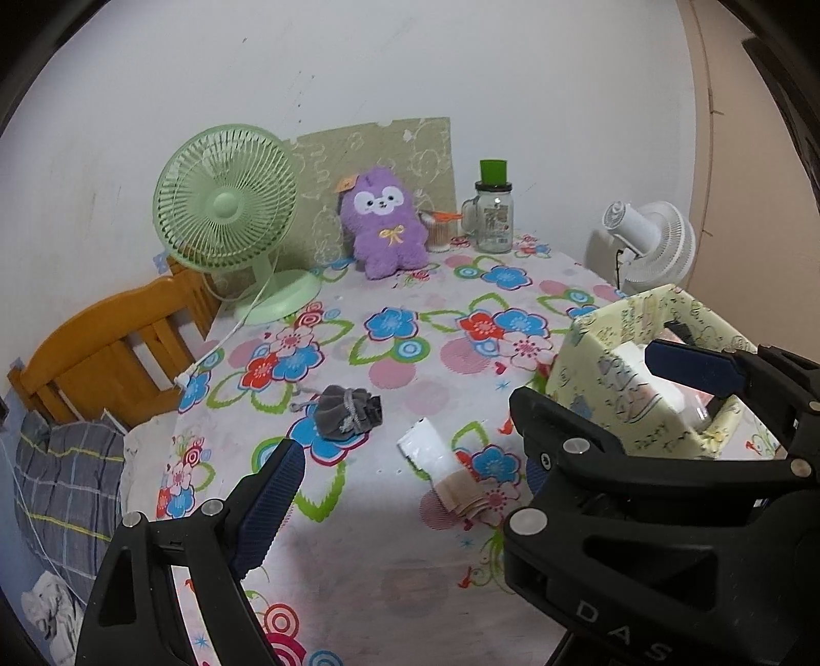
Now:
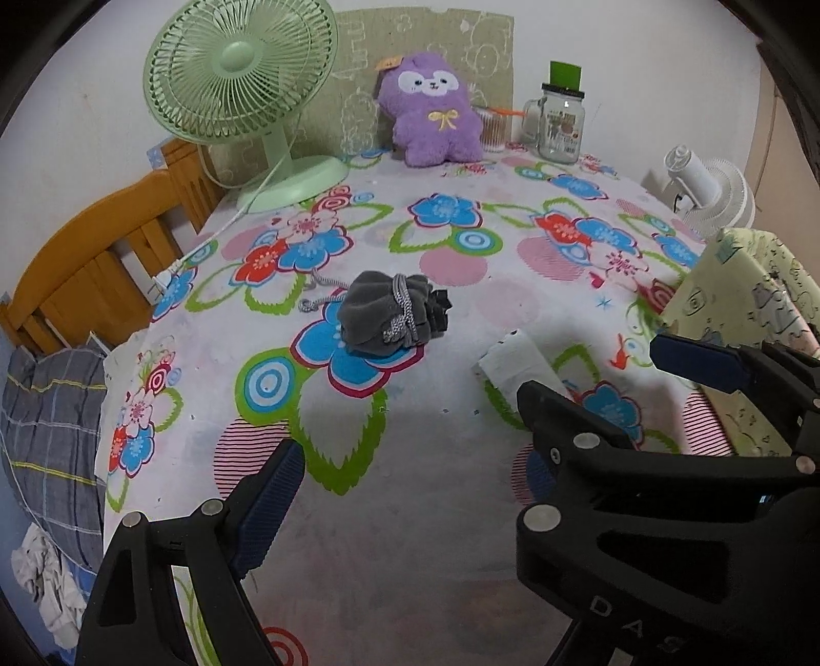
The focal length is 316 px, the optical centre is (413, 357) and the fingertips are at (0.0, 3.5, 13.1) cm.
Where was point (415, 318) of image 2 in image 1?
[359, 417]
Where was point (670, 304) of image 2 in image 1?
[549, 379]
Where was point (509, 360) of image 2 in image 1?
[417, 439]
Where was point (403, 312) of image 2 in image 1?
[350, 414]
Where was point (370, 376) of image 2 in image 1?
[336, 453]
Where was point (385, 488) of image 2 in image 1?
[345, 517]
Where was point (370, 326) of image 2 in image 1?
[332, 423]
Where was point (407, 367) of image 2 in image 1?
[358, 446]
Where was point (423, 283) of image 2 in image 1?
[363, 394]
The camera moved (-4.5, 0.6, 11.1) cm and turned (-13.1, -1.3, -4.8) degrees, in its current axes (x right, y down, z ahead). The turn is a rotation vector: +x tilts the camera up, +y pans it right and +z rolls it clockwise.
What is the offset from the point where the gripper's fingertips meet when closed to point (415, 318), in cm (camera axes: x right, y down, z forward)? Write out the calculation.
Match in image 1: (359, 417)
Lens distortion: small
Corrected for the turn = (359, 417) rotated by (13.1, 1.3, 4.8) degrees = (365, 340)
Disparity in x = 365 - 415 = -50 px
Pixels from centre = 365 - 413 = -48 px
Depth = (focal length * move right - pixels from centre * move ahead) / disparity = (316 * (-4.5) - (-48) * 11.1) / (-50) = (-1422 - (-532.8)) / (-50) = -889.2 / (-50) = 17.8 cm
Right of the camera = (x - centre x) * depth / focal length = (415 - 413) * 17.8 / 316 = 0.1 cm
Down from the camera = (y - centre y) * depth / focal length = (318 - 357) * 17.8 / 316 = -2.2 cm
Offset = (right, down, depth) - fingertips = (0.1, -2.2, 17.8) - (0.0, 3.5, 13.1) = (0.1, -5.7, 4.7) cm
Between the fingers? no
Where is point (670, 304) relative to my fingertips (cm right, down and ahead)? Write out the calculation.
Match in image 1: (549, 379)
Lens distortion: too large to triangulate
Depth by eye: about 16.6 cm
Right of the camera: about 18.1 cm
Down from the camera: about -3.8 cm
Offset = (right, down, depth) - fingertips = (18.1, -3.8, 16.6) - (0.0, 3.5, 13.1) = (18.1, -7.3, 3.5) cm
Between the fingers? no
